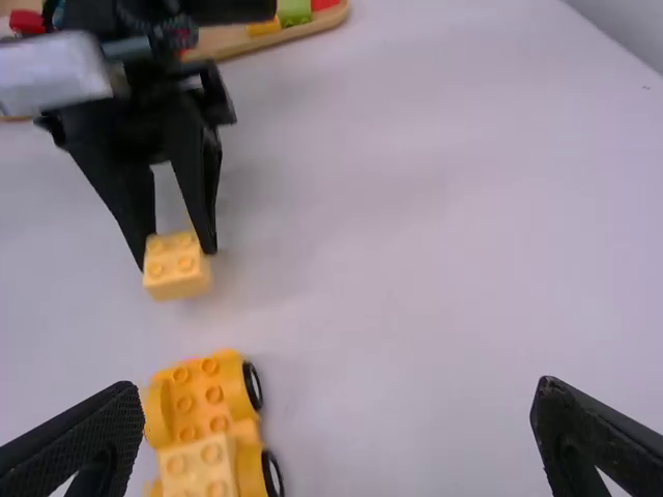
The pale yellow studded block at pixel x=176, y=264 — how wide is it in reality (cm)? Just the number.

3.5

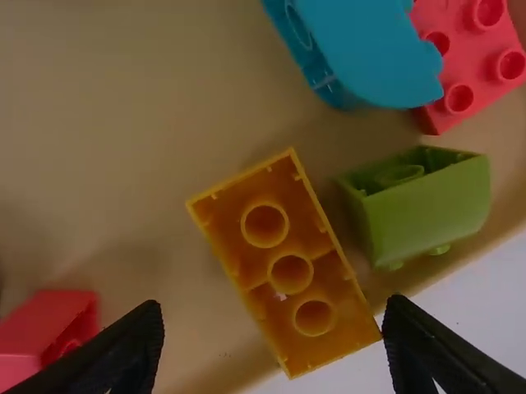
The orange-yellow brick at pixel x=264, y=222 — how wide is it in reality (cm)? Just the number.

3.2

